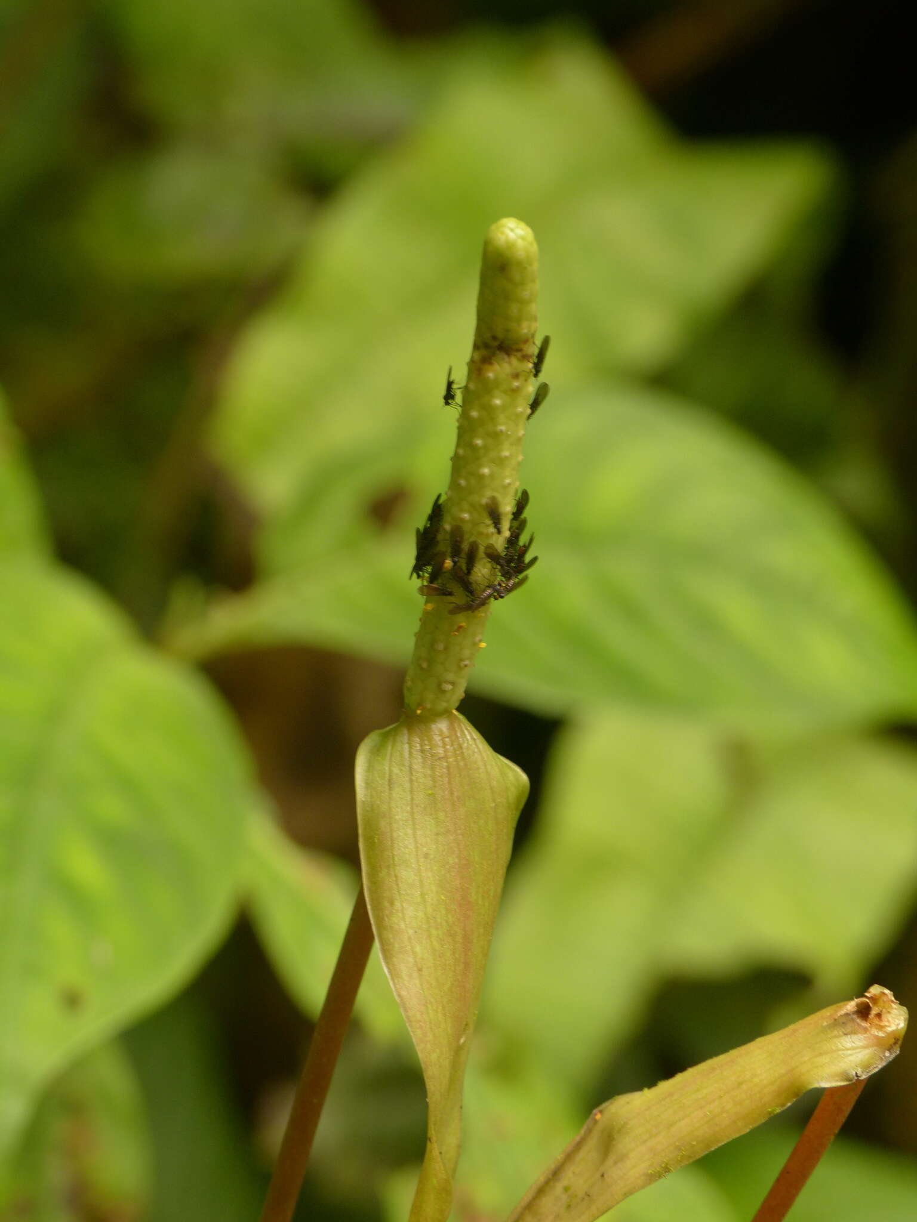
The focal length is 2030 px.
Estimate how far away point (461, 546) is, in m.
0.161
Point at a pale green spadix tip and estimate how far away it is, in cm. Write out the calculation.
Pixel: (482, 460)
Edges: (434, 716), (522, 225)
Size in pixels = √((522 − 434)² + (716 − 225)²) = 499 px
Physical size ≈ 3.9 cm
Depth = focal length × physical size / size in pixels = 2030 × 3.9 / 499 = 15.9 cm
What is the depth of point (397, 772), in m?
0.161
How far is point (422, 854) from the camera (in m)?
0.159
